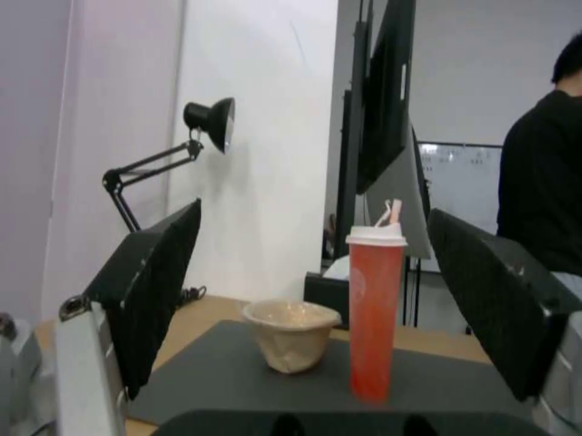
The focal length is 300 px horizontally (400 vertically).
### In this image, which is closer: the beige paper bowl near <292, 333> or the spot at pixel <449, 112>? Use a full sentence.
It looks like the beige paper bowl near <292, 333> is nearer.

### Where along the depth axis is the red drink cup near <374, 311>, counting from the camera? Tell me briefly.
Maybe 16.6 inches.

### Give me the depth of the spot at pixel <445, 262>. Tell me briefly.
About 4.8 inches from the camera.

### Could you check which is nearer to the camera, the spot at pixel <354, 246> or the spot at pixel <500, 48>? Tell me briefly.
The spot at pixel <354, 246>, it seems.

### What's the distance from my viewpoint to the spot at pixel <263, 135>? Tell me briefly.
I'd estimate 39.0 inches.

### Now find how far the spot at pixel <445, 262> is from the beige paper bowl near <292, 333>. Tell me briefly.
About 14.0 inches, straight-line.

### Compute the depth of the spot at pixel <355, 137> in camera coordinates. Tell me briefly.
41.7 inches from the camera.

### Between the spot at pixel <354, 246> and the red drink cup near <374, 311>, how far is it? Tell me briefly.
About 3.0 inches apart.

